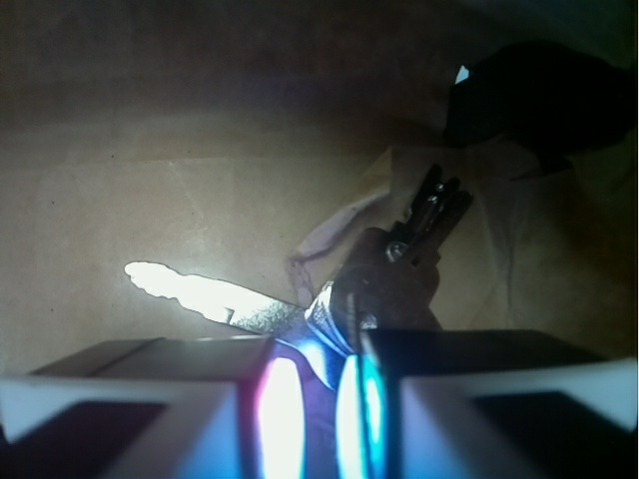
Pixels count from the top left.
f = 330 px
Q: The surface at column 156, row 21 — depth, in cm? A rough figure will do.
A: 7 cm from the camera.
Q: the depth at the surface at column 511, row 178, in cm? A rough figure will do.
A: About 8 cm from the camera.
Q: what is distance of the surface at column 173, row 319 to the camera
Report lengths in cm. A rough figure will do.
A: 7 cm.
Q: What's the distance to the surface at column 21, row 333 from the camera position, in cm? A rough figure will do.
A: Roughly 7 cm.
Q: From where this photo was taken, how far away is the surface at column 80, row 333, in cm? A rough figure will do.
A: It's roughly 7 cm from the lens.
